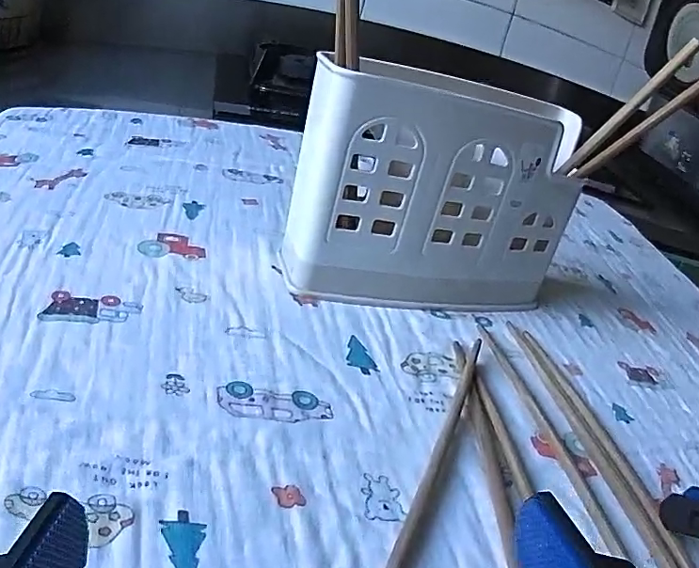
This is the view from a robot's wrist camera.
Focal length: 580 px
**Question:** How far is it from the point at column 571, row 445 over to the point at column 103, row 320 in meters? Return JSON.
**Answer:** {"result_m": 0.270}

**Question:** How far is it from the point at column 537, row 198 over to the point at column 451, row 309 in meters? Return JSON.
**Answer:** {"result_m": 0.096}

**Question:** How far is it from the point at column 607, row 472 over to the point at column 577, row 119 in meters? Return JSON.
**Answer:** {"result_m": 0.248}

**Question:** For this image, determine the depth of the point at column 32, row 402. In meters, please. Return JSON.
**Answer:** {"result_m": 0.233}

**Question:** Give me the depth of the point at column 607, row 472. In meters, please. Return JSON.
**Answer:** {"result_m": 0.284}

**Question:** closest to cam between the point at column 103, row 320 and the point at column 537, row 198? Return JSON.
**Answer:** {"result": "point at column 103, row 320"}

